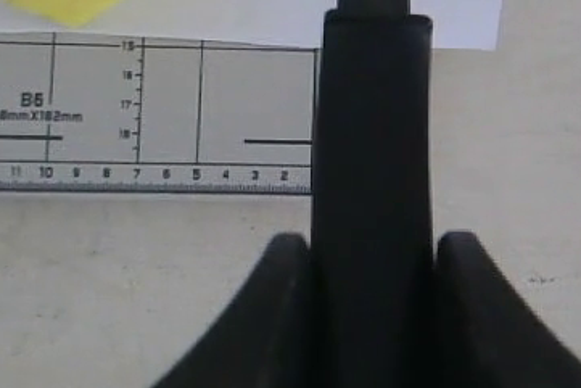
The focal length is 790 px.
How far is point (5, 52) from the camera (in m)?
0.272
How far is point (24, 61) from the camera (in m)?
0.272
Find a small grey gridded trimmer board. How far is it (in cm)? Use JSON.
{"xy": [57, 113], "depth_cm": 27.2}
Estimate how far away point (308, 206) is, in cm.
30.9
